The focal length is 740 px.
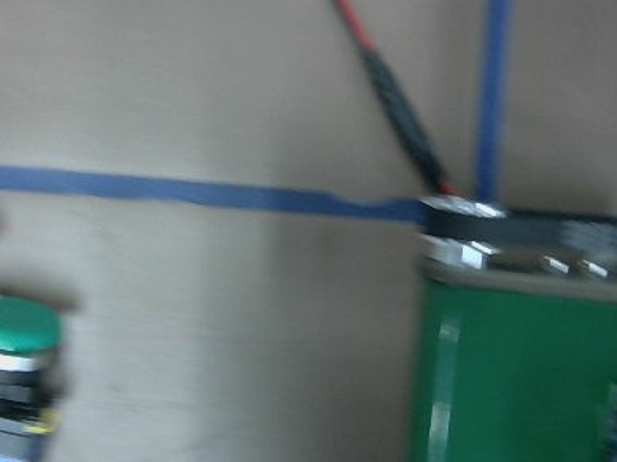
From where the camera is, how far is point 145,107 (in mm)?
300

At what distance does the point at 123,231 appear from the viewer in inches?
12.11

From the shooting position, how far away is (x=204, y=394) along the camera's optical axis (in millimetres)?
320

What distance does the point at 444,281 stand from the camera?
0.242 meters

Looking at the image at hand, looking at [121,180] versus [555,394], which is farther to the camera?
[121,180]

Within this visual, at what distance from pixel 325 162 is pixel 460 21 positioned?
0.263 ft

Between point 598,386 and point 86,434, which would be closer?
point 598,386

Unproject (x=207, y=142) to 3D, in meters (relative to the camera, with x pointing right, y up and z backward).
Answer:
(-0.041, 0.037, -0.303)

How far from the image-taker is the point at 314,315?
0.316 meters

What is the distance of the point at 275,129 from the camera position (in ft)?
0.997

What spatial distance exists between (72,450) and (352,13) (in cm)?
22.0

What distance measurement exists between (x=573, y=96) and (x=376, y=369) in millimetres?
144

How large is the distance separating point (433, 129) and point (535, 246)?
0.081m

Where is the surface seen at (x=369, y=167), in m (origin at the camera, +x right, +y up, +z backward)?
(0.026, 0.027, -0.308)

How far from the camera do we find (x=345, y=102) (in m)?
0.304

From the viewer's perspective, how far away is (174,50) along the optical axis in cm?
29.7

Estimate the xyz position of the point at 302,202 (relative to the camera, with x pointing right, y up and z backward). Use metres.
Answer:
(-0.002, 0.012, -0.309)

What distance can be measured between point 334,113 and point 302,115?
0.043 ft

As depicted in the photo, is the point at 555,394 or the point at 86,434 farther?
the point at 86,434

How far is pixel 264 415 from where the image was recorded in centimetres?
32.2

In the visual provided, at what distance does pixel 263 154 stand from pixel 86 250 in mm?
83
